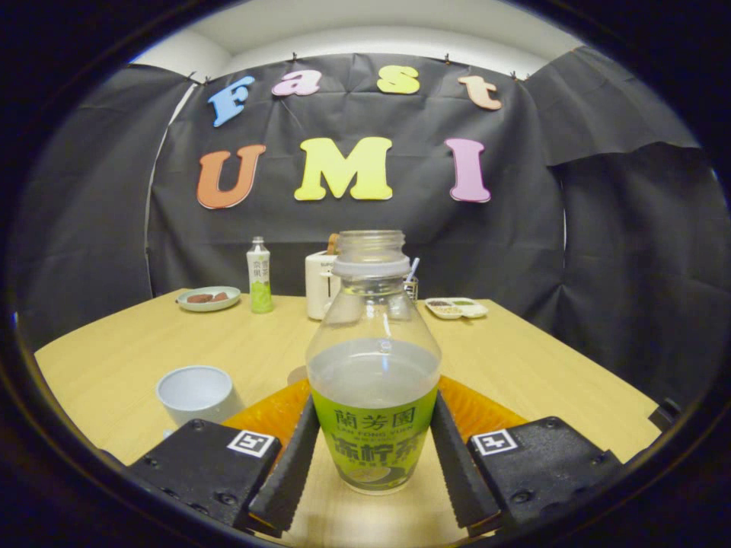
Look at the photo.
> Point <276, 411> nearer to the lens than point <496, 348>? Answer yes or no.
yes
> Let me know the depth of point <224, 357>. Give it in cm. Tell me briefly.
Point <224, 357> sits about 32.7 cm away.
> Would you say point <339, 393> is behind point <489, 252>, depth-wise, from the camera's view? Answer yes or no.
no
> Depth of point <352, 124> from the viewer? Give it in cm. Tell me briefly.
77.2 cm from the camera.
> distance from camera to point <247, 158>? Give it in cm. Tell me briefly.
It's roughly 77.7 cm from the lens.
